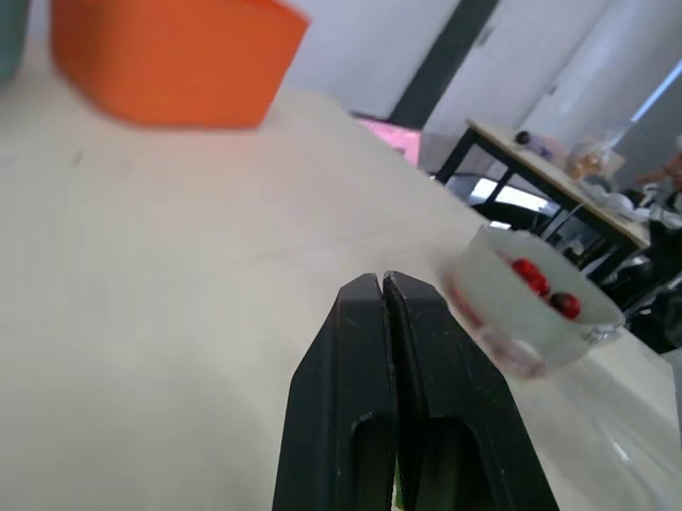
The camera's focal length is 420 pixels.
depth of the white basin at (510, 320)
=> 392 mm
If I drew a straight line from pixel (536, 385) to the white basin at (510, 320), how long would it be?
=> 68 mm
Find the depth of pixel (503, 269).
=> 397 mm
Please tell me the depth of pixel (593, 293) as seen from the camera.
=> 464 mm
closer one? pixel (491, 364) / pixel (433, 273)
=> pixel (491, 364)
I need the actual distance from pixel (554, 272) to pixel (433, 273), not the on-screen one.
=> 149 mm
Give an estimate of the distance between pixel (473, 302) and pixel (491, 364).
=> 371 mm
